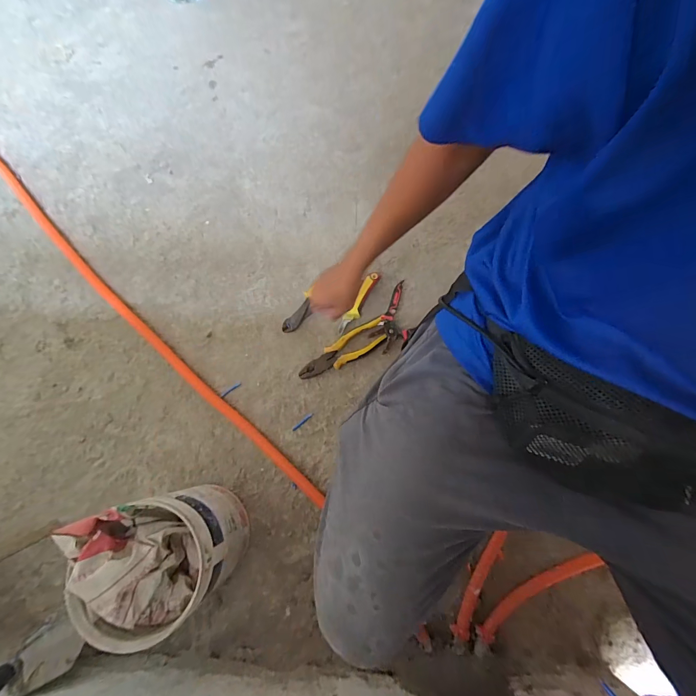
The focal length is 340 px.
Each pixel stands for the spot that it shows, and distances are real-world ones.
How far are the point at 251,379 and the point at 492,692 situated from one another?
2.078ft

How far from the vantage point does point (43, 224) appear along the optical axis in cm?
79.2

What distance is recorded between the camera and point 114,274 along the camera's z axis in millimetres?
766

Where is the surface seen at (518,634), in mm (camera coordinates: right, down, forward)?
(295, 496, 586)

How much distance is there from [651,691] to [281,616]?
59.4 cm

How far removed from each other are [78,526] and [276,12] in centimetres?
140.3

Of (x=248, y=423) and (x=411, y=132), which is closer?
(x=248, y=423)

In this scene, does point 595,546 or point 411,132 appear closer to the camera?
point 595,546

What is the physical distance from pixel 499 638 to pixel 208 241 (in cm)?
97.3

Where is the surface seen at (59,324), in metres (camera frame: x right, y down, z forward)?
(-0.631, -0.052, 0.740)

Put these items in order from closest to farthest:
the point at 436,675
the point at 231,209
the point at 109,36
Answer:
the point at 436,675 → the point at 231,209 → the point at 109,36

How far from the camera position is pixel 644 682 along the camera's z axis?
538 mm

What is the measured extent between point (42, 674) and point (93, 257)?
746 mm

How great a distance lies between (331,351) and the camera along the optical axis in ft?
2.306

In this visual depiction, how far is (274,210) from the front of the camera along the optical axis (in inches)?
31.96

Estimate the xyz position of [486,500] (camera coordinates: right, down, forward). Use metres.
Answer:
(0.147, 0.162, 0.359)

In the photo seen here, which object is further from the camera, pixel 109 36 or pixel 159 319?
pixel 109 36

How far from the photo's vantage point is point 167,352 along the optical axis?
2.351ft

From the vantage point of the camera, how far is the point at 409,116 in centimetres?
91.0

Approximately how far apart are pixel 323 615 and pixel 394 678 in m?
0.232

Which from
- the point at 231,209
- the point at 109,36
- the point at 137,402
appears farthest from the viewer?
the point at 109,36

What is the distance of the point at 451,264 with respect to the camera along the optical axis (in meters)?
0.791

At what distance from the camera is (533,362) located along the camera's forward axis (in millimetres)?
335
